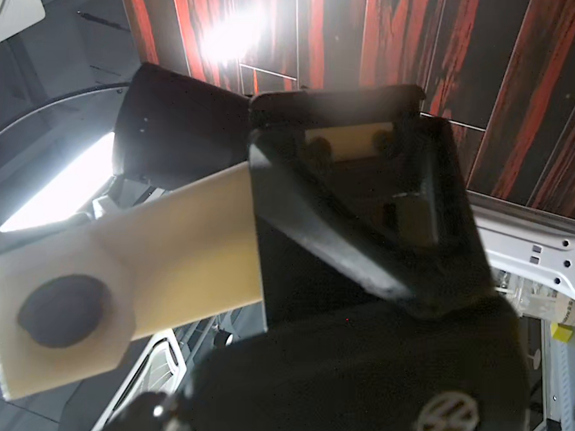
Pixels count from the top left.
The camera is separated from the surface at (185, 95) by 191 mm.
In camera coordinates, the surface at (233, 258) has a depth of 130 mm.
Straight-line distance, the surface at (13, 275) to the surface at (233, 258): 51 mm.
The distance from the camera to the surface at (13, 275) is 118 mm.
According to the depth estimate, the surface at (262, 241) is 124 mm from the camera.
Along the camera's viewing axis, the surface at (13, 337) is 119 mm out.
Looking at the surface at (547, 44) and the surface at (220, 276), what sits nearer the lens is the surface at (220, 276).
